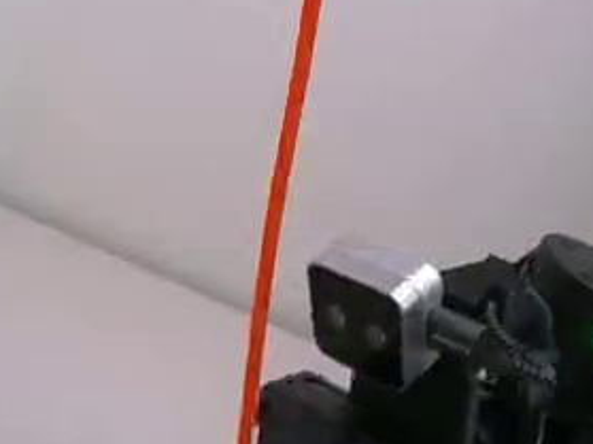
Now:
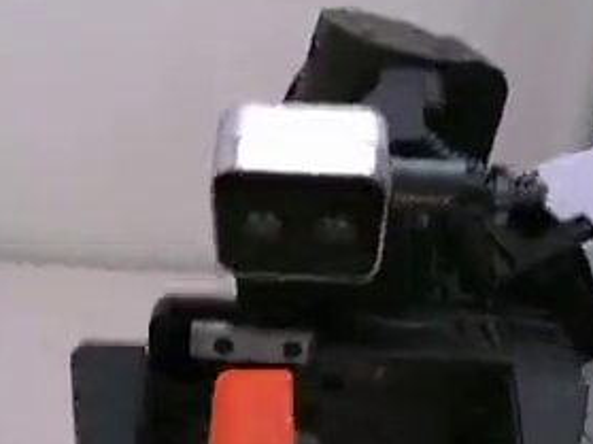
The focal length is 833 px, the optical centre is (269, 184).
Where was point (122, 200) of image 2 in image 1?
[183, 211]
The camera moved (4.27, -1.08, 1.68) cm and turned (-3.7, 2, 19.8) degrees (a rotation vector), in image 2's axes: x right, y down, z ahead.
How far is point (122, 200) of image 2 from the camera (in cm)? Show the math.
Same point in image 1: (183, 211)
Lens distortion: small
With the camera's turn undone = (183, 211) rotated by (3.7, -2, -19.8) degrees = (159, 191)
Shift in x = 159 - 122 = 37 px
Pixels from centre = 159 - 269 = -110 px
Depth = (focal length * move right - pixels from centre * move ahead) / shift = (833 * 4.27 - (-110) * 1.68) / 37 = (3556.91 - (-184.8)) / 37 = 3741.71 / 37 = 101.1 cm
